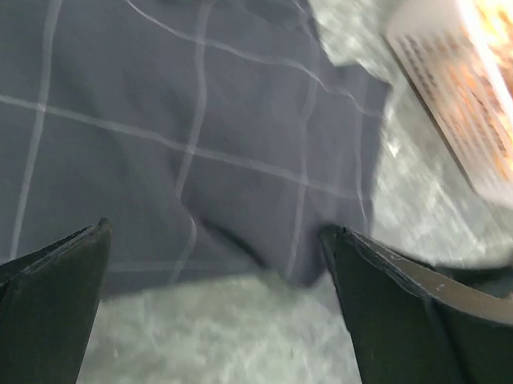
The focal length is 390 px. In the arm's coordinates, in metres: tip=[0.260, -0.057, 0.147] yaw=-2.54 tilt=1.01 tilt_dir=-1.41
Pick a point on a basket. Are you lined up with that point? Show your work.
Basket: at (435, 36)
Where the gripper would land if it went straight down: (140, 215)
Error right in the picture ≈ 0.255 m
Error up in the picture ≈ 0.151 m
Picture right, in the arm's axes = (cos(yaw), sin(yaw)) = (cos(-2.54), sin(-2.54)) = (-0.824, -0.566)
Picture up, in the arm's axes = (-sin(yaw), cos(yaw)) = (0.566, -0.824)
Move = error right × picture right + error up × picture up = 0.255 × (-0.824, -0.566) + 0.151 × (0.566, -0.824) = (-0.125, -0.269) m
Target = tip + move = (0.260, -0.057) + (-0.125, -0.269) = (0.135, -0.326) m
Length of the move = √((-0.125)² + (-0.269)²) = 0.297 m
Lined up (within 0.02 m)? 0.297 ≥ 0.02, so no
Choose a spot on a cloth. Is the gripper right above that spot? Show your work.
Cloth: at (156, 98)
Where the gripper would land if it went straight down: (140, 215)
Error right in the picture ≈ 0.008 m
Error up in the picture ≈ 0.068 m
Picture right, in the arm's axes = (cos(yaw), sin(yaw)) = (cos(-2.54), sin(-2.54)) = (-0.824, -0.566)
Picture up, in the arm's axes = (-sin(yaw), cos(yaw)) = (0.566, -0.824)
Move = error right × picture right + error up × picture up = 0.008 × (-0.824, -0.566) + 0.068 × (0.566, -0.824) = (0.032, -0.061) m
Target = tip + move = (0.260, -0.057) + (0.032, -0.061) = (0.292, -0.118) m
Length of the move = √(0.032² + (-0.061)²) = 0.069 m
Lined up (within 0.02 m)? 0.069 ≥ 0.02, so no
